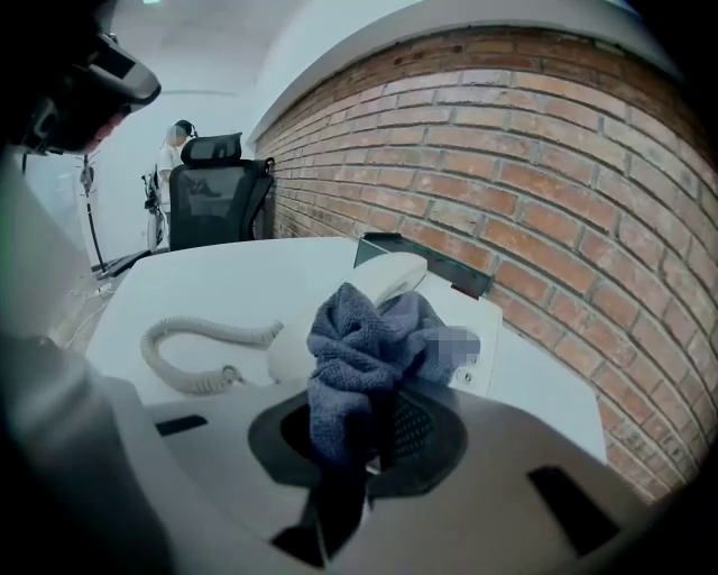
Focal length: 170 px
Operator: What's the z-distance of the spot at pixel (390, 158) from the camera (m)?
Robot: 0.398 m
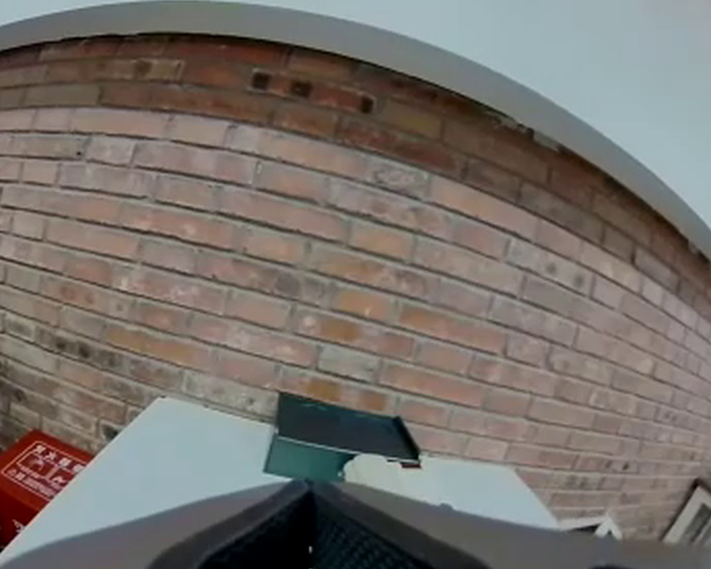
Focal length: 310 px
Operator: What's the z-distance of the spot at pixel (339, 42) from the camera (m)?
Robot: 0.448 m
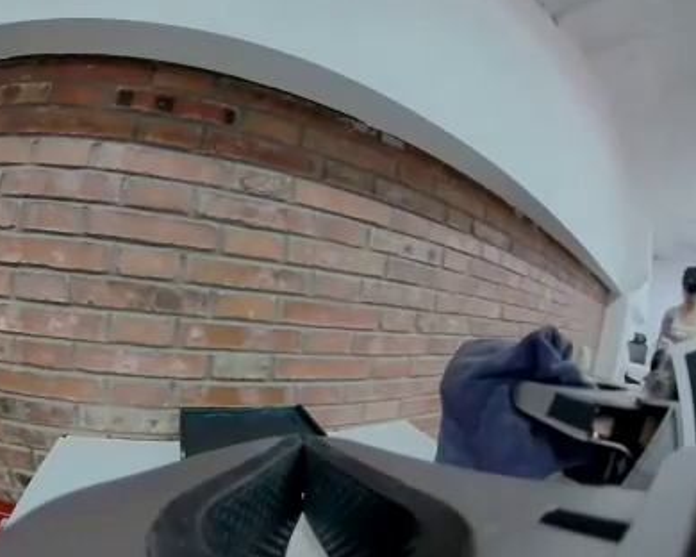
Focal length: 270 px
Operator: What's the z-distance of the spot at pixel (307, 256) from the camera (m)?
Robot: 0.528 m
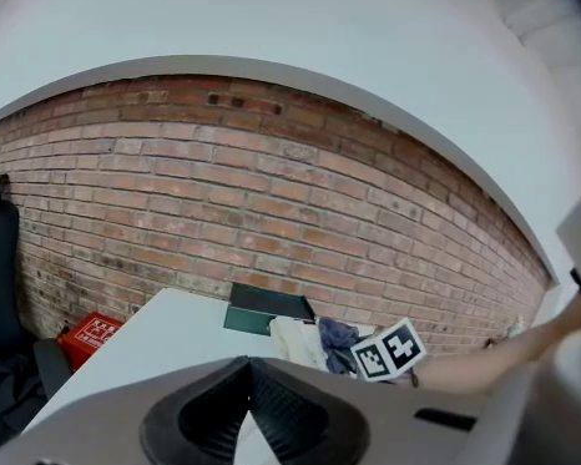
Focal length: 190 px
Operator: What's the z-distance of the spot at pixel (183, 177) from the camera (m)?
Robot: 0.513 m
